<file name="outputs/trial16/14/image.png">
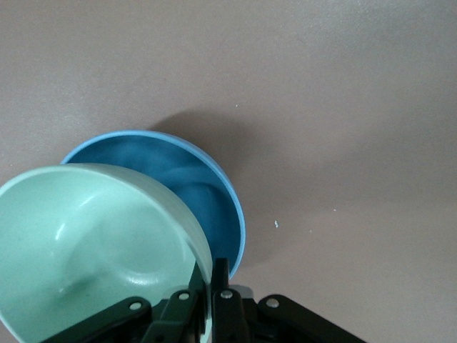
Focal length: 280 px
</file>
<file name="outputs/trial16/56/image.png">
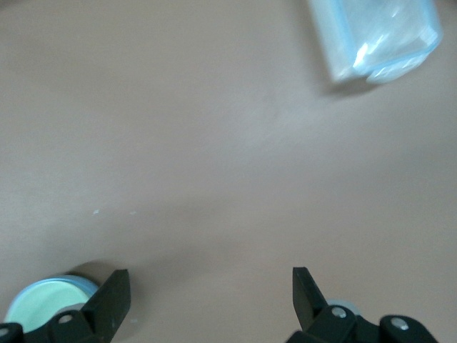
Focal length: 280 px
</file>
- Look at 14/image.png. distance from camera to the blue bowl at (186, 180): 205 millimeters
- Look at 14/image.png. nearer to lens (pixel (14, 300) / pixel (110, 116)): pixel (14, 300)
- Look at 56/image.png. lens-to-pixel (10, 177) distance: 424 millimeters
